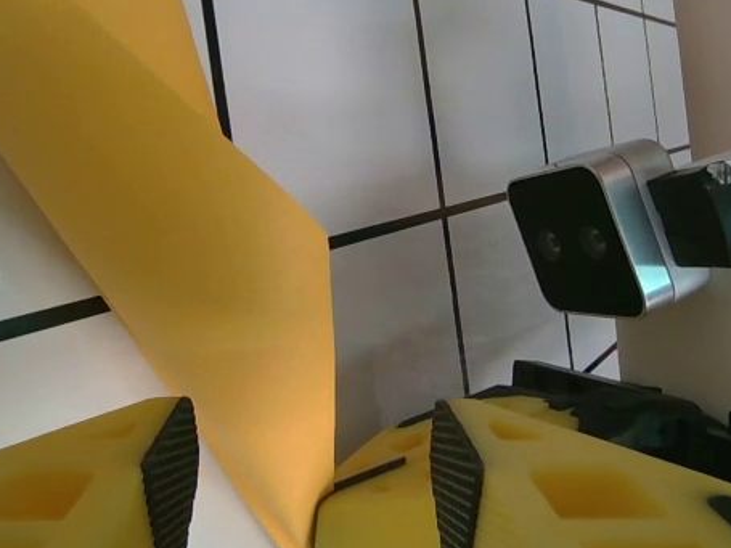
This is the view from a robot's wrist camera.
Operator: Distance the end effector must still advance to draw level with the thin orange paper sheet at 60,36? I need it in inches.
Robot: 1.8 in
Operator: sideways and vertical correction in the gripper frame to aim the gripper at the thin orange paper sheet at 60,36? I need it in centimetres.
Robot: Left: 4.6 cm and up: 4.7 cm
